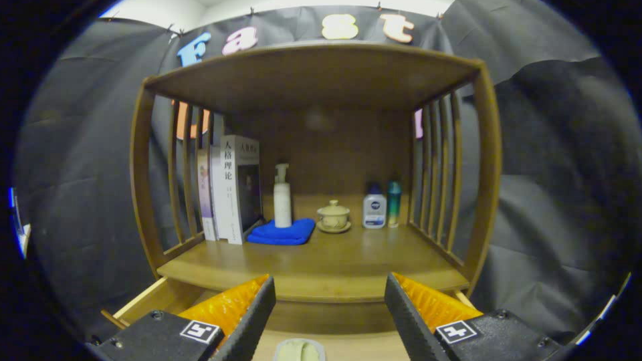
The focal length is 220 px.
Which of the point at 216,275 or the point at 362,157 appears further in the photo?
the point at 362,157

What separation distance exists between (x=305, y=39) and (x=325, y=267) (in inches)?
44.82

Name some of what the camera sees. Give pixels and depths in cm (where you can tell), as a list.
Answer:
- countertop stand books (231, 187): 43.2 cm
- drawer (361, 357)
- folded blue cloth (283, 232): 47.1 cm
- wooden countertop (329, 265): 35.2 cm
- small lidded ceramic pot (334, 216): 51.0 cm
- white pump bottle (281, 196): 55.0 cm

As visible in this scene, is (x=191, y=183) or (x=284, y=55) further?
(x=191, y=183)

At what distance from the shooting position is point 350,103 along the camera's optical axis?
1.673 feet

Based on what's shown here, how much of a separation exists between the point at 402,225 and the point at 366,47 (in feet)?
1.707

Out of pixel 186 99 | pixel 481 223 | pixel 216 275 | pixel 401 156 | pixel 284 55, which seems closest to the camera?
pixel 481 223

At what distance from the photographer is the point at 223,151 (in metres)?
0.429

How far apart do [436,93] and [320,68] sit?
0.803 feet

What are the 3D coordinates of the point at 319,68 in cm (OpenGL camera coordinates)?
(-0.5, 21.8, -31.8)

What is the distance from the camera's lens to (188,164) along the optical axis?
1.361 ft

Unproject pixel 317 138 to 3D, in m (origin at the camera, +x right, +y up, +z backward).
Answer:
(-0.011, 0.130, -0.577)

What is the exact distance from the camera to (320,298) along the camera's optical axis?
0.252m

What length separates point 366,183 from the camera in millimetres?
580

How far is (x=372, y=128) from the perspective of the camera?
56.5cm

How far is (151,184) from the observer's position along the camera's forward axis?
3.008 feet

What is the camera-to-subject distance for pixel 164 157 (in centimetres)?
100.8

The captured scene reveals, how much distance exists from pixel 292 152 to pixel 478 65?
19.67 inches
